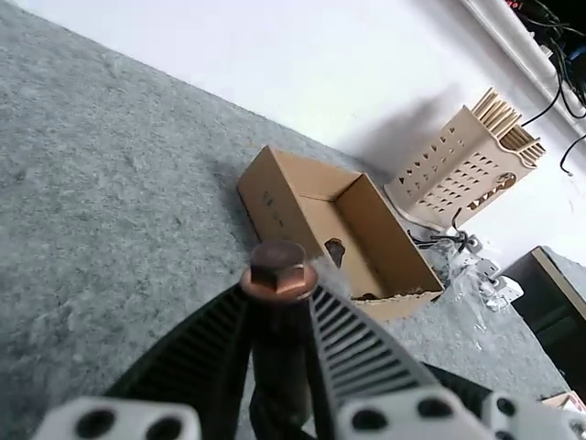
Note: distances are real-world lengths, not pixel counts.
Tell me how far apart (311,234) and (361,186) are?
0.171 meters

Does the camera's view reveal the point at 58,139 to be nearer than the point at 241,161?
Yes

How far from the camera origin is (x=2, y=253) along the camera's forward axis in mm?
206

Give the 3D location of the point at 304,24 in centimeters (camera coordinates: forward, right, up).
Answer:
(45.2, 1.3, 21.4)

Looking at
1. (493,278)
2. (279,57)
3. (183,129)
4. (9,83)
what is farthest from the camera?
(493,278)

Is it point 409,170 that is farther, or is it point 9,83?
point 409,170

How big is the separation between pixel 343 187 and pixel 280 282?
1.169 ft

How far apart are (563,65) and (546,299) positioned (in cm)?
87.3

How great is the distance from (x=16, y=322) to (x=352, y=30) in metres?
0.438

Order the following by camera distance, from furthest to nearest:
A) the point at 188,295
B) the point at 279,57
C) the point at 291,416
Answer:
the point at 279,57
the point at 188,295
the point at 291,416

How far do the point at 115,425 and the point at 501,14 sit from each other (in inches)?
23.63

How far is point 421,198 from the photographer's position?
60.1 centimetres

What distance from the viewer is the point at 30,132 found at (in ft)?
0.882

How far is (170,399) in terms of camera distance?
8.2 centimetres

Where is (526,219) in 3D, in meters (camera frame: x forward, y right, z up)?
(1.017, 0.575, 0.002)

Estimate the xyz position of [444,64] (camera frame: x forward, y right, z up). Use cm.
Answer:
(56.6, 20.7, 21.3)

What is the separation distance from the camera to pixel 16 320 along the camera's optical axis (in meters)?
0.189

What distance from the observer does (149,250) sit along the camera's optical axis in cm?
26.4

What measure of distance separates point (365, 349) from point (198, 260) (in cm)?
20.7

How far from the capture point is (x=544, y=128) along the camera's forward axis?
0.756 meters

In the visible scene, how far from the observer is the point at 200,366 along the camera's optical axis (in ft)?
0.301

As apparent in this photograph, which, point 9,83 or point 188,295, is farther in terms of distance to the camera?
point 9,83

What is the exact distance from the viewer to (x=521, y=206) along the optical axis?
0.952 meters
